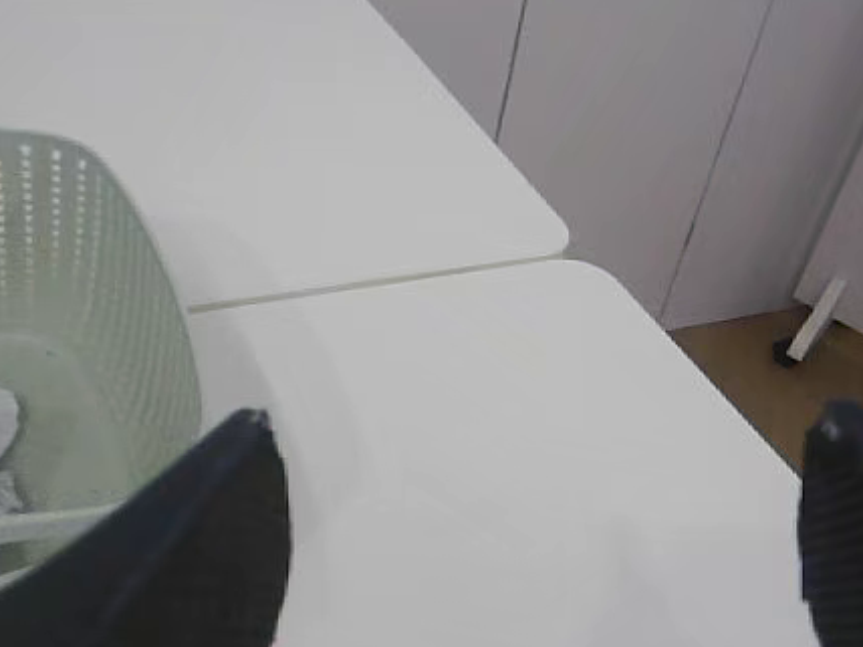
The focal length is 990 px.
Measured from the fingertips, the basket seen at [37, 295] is 37.8 centimeters away.
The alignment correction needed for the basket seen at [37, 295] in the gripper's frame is 21.2 centimeters left and 13.2 centimeters down.
